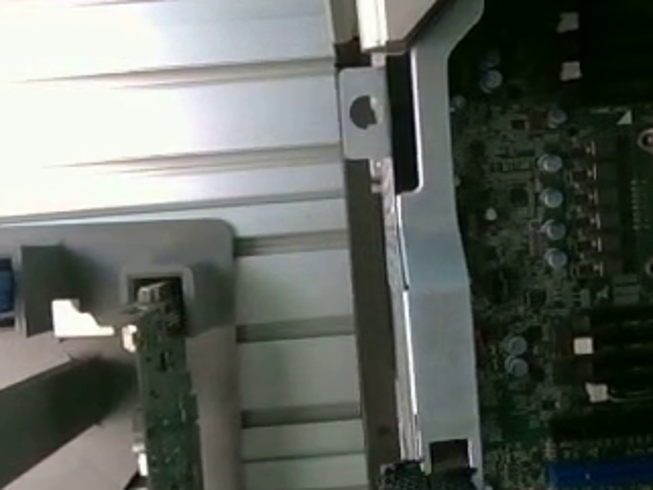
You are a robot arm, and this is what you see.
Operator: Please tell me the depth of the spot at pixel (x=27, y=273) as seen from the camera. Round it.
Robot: 34cm
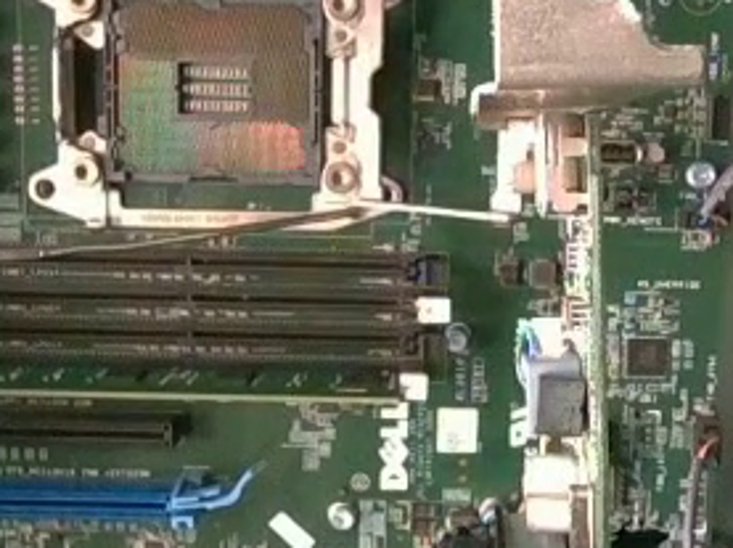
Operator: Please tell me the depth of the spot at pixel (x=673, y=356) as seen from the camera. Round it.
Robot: 29cm
